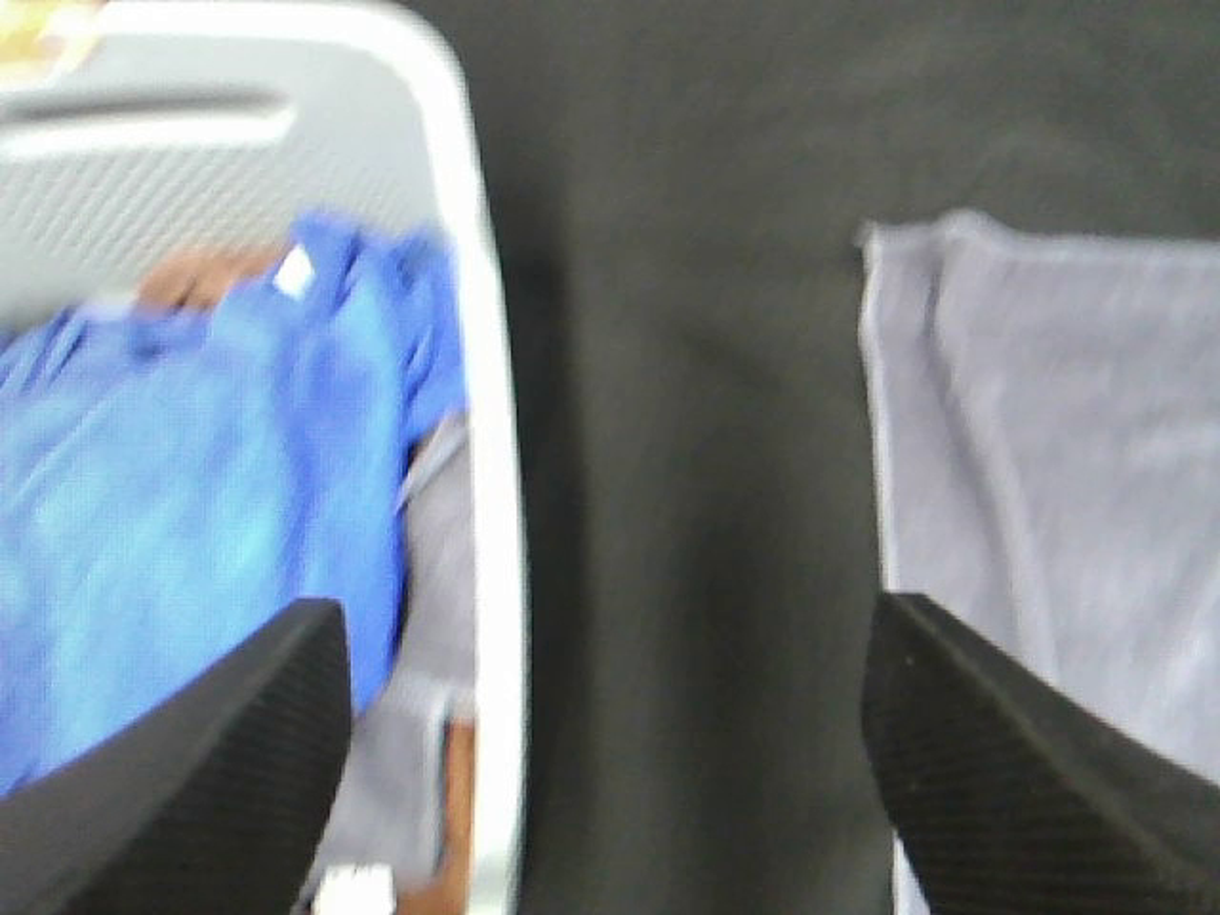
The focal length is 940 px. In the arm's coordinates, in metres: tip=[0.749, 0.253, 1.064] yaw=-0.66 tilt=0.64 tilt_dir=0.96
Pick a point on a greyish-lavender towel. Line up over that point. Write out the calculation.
Greyish-lavender towel: at (1043, 370)
Going straight down, the gripper lands at: (613, 677)
Gap right in the image ~ 0.218 m
Gap up in the image ~ 0.153 m
Image right, in the arm's axes = (cos(yaw), sin(yaw)) = (cos(-0.66), sin(-0.66)) = (0.790, -0.613)
Image up, in the arm's axes = (-sin(yaw), cos(yaw)) = (0.613, 0.790)
Move = gap right * image right + gap up * image up = 0.218 * (0.790, -0.613) + 0.153 * (0.613, 0.790) = (0.266, -0.013) m
Target = tip + move = (0.749, 0.253) + (0.266, -0.013) = (1.015, 0.240) m
Length of the move = sqrt(0.266**2 + (-0.013)**2) = 0.266 m
Already lined up (within 0.02 m)? 0.266 >= 0.02, so no
